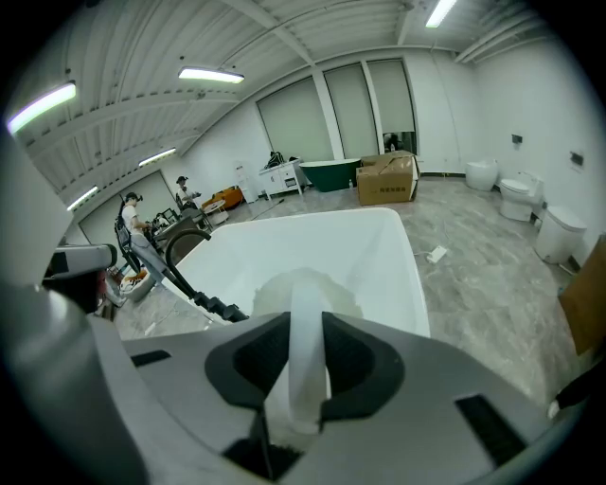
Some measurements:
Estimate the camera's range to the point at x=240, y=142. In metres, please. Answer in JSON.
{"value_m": 3.38}
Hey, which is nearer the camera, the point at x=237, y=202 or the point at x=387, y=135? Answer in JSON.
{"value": "point at x=387, y=135"}
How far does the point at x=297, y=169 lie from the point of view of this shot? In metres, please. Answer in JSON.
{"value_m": 3.12}
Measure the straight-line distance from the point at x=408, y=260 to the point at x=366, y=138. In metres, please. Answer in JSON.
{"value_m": 3.34}
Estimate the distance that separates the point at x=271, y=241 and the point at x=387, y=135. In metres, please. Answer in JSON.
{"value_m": 3.23}
